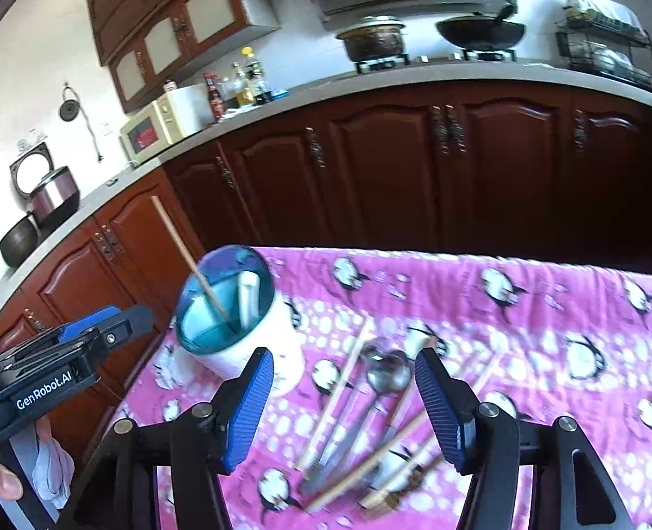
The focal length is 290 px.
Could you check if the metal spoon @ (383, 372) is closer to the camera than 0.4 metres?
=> yes
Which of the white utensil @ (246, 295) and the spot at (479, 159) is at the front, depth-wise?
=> The white utensil @ (246, 295) sits closer.
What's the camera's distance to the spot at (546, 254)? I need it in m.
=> Looks like 0.79 metres.
